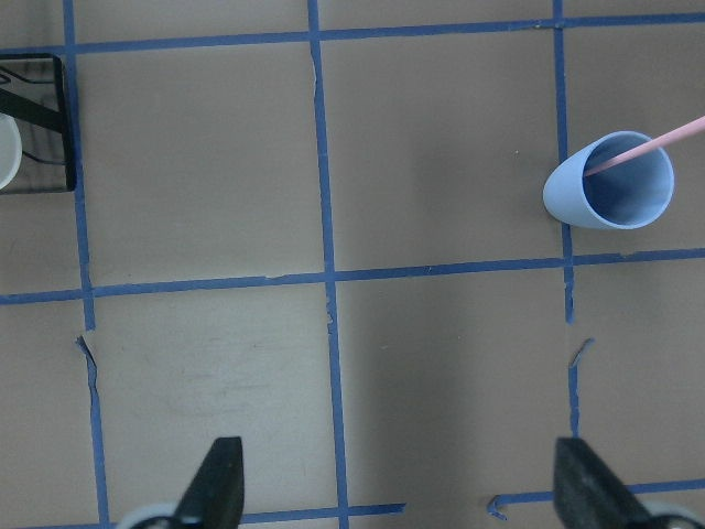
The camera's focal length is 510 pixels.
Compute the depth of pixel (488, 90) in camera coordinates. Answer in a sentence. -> I'd say 509mm.
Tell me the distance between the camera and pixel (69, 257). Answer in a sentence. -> Its depth is about 505mm.
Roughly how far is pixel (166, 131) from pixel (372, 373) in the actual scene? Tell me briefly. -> Around 315mm, point to point.
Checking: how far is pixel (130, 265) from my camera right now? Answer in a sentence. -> Its depth is about 507mm.
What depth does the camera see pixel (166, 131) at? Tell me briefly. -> 504mm.
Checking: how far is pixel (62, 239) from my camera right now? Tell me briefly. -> 504mm.
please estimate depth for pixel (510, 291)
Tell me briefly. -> Looks like 515mm.
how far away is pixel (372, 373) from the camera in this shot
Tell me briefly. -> 514mm from the camera.
